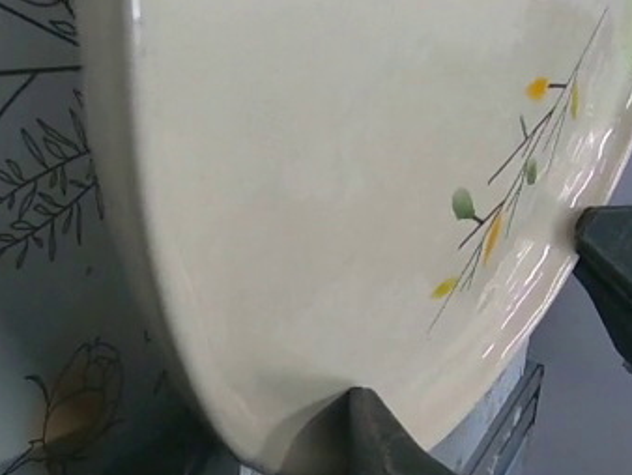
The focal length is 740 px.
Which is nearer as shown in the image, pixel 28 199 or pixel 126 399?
pixel 28 199

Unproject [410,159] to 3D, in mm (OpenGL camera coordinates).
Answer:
(19, 15, -151)

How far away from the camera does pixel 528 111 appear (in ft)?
0.59

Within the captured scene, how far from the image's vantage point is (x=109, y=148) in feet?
0.28

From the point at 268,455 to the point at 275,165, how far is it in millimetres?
49

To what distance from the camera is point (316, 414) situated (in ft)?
0.46

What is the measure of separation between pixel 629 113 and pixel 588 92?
3.1 centimetres

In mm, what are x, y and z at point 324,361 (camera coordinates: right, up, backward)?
(2, -25, -146)

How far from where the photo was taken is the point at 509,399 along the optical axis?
20.50 inches

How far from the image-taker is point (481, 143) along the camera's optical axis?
6.65 inches

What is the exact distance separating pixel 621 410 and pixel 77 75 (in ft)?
1.87

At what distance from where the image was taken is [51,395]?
0.346 feet

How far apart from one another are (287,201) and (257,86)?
0.02 meters

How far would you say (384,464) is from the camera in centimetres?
9.7

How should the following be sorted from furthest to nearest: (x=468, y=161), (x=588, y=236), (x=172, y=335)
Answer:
(x=588, y=236) > (x=468, y=161) > (x=172, y=335)

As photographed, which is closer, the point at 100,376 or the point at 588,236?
the point at 100,376

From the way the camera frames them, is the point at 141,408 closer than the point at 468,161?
Yes

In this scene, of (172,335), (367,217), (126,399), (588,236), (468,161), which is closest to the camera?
(172,335)

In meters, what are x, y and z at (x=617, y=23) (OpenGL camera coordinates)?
(0.081, 0.057, -0.204)

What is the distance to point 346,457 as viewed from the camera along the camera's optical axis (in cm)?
14.0

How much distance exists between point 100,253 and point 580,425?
22.13 inches

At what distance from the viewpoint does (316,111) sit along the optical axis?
12.6 centimetres

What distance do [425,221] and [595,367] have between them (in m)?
0.47
